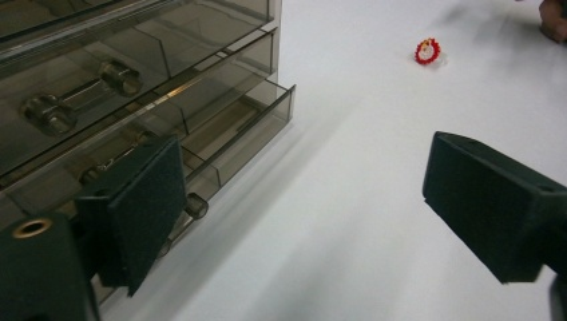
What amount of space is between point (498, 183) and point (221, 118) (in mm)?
141

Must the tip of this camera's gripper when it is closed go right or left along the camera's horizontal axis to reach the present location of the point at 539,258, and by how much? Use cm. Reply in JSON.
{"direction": "right", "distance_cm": 4.7}

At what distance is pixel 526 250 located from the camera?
0.207ft

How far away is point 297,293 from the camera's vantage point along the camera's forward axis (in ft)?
0.473

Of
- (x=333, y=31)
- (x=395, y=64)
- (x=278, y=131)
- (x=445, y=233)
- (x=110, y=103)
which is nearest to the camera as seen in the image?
(x=110, y=103)

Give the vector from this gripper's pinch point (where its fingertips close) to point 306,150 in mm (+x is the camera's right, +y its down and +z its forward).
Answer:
(7, -9, 95)

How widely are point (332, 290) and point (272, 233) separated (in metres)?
0.044

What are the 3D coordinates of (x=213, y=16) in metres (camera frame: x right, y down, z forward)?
(-0.033, -0.067, 0.134)

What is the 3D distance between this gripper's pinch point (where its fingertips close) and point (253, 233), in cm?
7.0

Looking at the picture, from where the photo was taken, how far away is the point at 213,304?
0.139 metres

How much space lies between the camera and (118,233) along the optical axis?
0.064 metres

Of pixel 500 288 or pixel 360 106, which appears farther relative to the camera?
pixel 360 106

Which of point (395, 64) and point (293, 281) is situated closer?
point (293, 281)

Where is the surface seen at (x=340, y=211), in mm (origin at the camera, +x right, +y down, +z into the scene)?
(34, 31, 176)

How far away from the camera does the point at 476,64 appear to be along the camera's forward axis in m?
0.298

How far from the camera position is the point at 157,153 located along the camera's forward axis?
3.20 inches

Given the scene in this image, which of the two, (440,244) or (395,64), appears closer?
(440,244)

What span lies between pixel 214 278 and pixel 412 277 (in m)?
0.103

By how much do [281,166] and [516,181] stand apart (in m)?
0.143

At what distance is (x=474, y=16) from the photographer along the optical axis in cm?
37.1

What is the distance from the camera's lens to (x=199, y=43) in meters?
0.134

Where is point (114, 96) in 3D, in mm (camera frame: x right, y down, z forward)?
(-59, -22, 101)

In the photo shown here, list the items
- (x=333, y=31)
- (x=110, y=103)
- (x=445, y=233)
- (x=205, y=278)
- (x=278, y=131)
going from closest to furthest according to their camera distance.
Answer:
(x=110, y=103)
(x=205, y=278)
(x=445, y=233)
(x=278, y=131)
(x=333, y=31)

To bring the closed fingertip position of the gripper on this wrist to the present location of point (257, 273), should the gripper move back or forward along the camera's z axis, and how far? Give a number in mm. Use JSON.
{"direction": "forward", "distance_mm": 38}

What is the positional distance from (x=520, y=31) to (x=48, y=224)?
477 millimetres

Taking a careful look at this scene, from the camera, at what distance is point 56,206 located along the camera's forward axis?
4.32 inches

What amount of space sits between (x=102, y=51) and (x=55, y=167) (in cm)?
4.5
